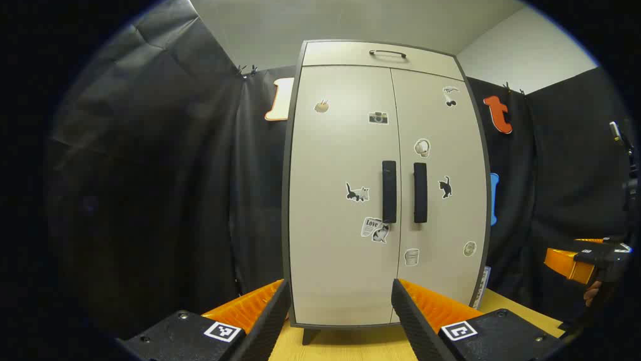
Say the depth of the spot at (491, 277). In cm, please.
approximately 64.0 cm
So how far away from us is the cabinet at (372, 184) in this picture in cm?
approximately 41.9 cm
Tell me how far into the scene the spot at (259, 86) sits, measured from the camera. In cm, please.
approximately 98.9 cm
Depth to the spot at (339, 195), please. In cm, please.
approximately 42.3 cm
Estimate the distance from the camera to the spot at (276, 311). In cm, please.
approximately 10.2 cm
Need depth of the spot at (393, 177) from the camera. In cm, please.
approximately 38.3 cm
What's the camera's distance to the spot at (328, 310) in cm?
approximately 39.9 cm
